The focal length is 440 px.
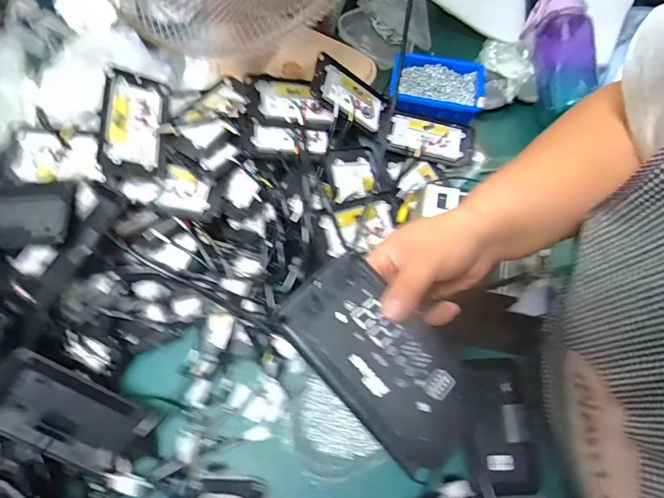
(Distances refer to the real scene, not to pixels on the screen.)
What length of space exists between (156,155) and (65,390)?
316 millimetres

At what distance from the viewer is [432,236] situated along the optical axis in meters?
0.333

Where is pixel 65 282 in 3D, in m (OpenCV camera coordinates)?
(-0.337, 0.042, 0.546)

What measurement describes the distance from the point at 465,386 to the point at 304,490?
9.54 inches

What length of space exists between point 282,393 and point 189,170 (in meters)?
0.329

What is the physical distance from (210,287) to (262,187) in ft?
0.514

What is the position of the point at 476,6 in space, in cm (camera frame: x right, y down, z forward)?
(27.8, -47.0, 83.3)

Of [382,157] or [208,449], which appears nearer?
[208,449]

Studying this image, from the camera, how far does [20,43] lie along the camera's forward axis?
66.2 cm

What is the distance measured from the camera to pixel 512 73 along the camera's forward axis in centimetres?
72.4

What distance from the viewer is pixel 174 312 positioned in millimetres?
600

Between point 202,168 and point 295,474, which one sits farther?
point 202,168

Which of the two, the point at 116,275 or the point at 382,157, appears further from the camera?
the point at 382,157

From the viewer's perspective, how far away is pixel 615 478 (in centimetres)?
31.7

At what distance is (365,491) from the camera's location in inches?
21.43

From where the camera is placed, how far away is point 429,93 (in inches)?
28.23

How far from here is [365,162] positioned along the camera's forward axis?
66.1 cm

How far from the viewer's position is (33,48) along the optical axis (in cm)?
66.2

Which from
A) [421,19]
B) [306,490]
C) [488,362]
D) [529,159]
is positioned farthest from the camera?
[421,19]

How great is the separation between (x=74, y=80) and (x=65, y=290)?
292 mm

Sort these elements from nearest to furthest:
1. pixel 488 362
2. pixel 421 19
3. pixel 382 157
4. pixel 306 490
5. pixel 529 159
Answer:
pixel 529 159 → pixel 306 490 → pixel 488 362 → pixel 382 157 → pixel 421 19

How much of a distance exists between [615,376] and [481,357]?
291mm

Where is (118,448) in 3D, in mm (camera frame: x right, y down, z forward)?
(-261, 243, 536)
